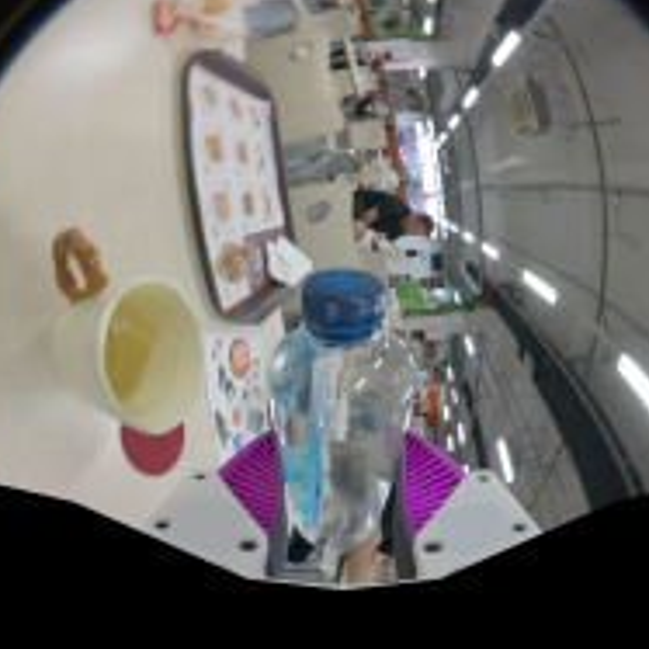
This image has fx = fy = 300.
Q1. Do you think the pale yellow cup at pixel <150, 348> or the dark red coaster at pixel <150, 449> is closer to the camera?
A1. The pale yellow cup

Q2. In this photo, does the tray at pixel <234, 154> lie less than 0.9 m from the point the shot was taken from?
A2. Yep

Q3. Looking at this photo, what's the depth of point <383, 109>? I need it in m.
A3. Roughly 4.70 m

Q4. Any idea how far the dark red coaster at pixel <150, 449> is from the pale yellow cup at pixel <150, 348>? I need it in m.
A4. Roughly 0.12 m

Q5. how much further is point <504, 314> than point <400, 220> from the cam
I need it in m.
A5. Roughly 2.83 m

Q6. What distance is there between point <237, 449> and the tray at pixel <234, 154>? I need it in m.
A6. Roughly 0.44 m

